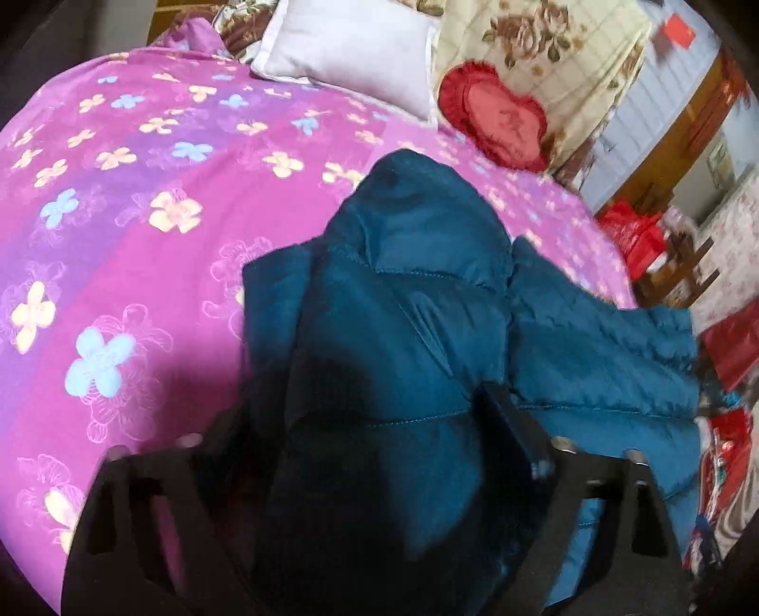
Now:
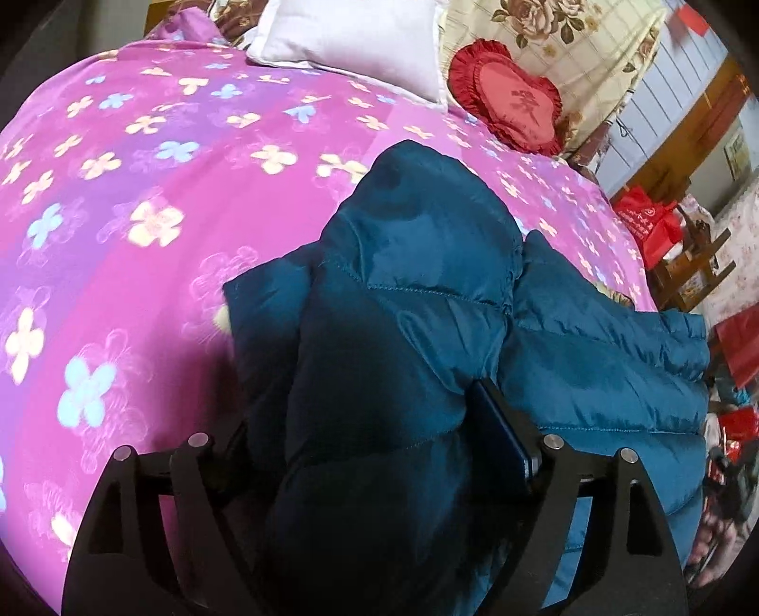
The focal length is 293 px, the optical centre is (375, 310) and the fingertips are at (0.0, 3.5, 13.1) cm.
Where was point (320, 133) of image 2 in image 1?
[324, 144]
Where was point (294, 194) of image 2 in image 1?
[302, 196]
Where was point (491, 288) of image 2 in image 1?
[490, 277]
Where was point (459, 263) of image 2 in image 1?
[460, 252]
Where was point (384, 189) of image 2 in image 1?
[384, 188]
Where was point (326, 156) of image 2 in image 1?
[330, 164]
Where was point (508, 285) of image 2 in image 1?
[503, 279]
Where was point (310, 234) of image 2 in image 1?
[315, 231]
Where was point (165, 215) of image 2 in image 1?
[185, 205]
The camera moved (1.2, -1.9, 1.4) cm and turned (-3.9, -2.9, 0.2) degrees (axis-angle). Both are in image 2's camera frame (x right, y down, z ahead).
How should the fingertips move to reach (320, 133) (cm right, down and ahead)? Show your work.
Same point in image 1: (324, 144)
Lens distortion: noticeable, but triangulation still works here
Corrected for the turn = (324, 144) rotated by (3.9, 2.9, -0.2) degrees = (337, 118)
Disparity in x = 337 − 320 = 17 px
Pixels from centre = 337 − 375 = -38 px
Depth = (focal length × move right − pixels from centre × move ahead) / disparity = (293 × 1.2 − (-38) × 1.4) / 17 = (351.6 − (-53.2)) / 17 = 404.8 / 17 = 23.8 cm
Right of the camera ≈ -5.2 cm
Down from the camera ≈ -16.8 cm
From the fingertips = (right, down, depth) − fingertips = (-5.2, -16.8, 23.8) − (0.0, 3.5, 13.1) = (-5.2, -20.3, 10.7) cm
Would closing now pinch that exact spot? no
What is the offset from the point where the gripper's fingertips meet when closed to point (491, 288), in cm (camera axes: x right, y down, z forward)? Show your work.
Same point in image 1: (490, 277)
Lens distortion: small
Corrected for the turn = (490, 277) rotated by (3.9, 2.9, -0.2) degrees = (509, 255)
Disparity in y = 255 − 288 = -33 px
Pixels from centre = 255 − 310 = -55 px
Depth = (focal length × move down − pixels from centre × move ahead) / disparity = (293 × (-1.9) − (-55) × 1.4) / (-33) = (-556.7 − (-77)) / (-33) = -479.7 / (-33) = 14.5 cm
Right of the camera ≈ 6.1 cm
Down from the camera ≈ -1.1 cm
From the fingertips = (right, down, depth) − fingertips = (6.1, -1.1, 14.5) − (0.0, 3.5, 13.1) = (6.1, -4.6, 1.4) cm
Would closing now pinch that exact spot? no
